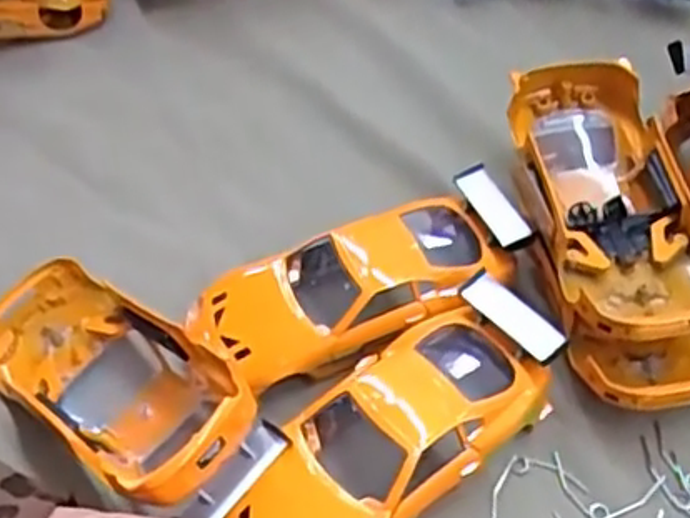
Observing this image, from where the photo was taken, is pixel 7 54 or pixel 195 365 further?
pixel 7 54

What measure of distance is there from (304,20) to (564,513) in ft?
0.98

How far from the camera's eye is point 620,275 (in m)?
0.34

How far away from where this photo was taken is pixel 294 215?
1.359ft

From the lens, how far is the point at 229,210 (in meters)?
0.41

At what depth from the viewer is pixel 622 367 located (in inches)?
13.35

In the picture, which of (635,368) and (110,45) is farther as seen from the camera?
(110,45)

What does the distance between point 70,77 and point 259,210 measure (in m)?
0.15

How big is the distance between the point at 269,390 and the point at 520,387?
0.09 metres

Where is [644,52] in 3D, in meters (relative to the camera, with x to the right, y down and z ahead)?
(0.163, -0.113, 0.501)

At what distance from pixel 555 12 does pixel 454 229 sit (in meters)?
0.17

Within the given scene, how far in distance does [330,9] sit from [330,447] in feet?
0.89

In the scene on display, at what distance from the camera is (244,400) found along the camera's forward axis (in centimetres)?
30.0

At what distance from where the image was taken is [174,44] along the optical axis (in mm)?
509

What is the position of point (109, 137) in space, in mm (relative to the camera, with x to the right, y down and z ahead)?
(-113, -58, 453)

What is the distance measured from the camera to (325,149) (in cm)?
43.3

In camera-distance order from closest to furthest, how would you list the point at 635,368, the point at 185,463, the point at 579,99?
the point at 185,463, the point at 635,368, the point at 579,99

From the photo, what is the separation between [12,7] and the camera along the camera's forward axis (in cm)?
48.2

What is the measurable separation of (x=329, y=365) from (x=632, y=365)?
11.1cm

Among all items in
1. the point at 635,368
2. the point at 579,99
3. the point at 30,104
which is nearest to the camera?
the point at 635,368

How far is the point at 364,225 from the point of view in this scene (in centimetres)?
36.9

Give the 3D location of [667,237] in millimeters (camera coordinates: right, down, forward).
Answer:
(120, -8, 342)

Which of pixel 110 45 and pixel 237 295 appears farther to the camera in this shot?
pixel 110 45
